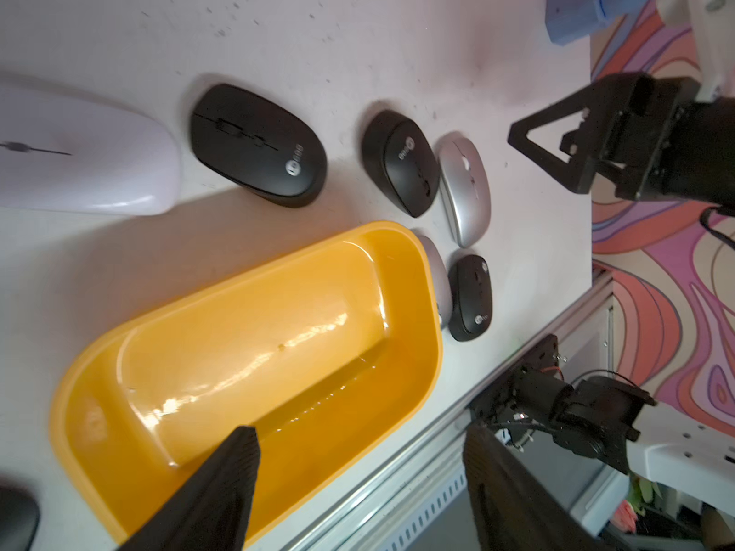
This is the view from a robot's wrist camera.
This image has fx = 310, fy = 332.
- How far into the scene is the surface at (235, 152), counting from the camera?
- ~200mm
- Need depth of the surface at (352, 87) from the camera.
- ~259mm
- Relative to the camera, is the surface at (175, 385) farther off than the surface at (263, 397)? (yes/no)
- No
